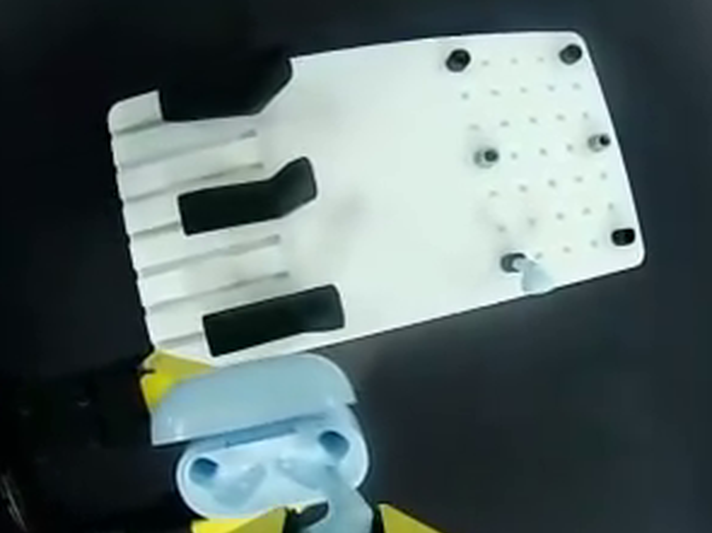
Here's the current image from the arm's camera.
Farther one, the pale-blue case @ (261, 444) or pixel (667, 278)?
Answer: Pixel (667, 278) sits farther back.
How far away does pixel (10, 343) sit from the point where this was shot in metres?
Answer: 0.243 m.
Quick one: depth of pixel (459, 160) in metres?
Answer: 0.276 m from the camera.
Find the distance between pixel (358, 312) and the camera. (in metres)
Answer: Approximately 0.266 m.
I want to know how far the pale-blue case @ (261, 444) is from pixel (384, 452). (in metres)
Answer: Approximately 0.169 m.
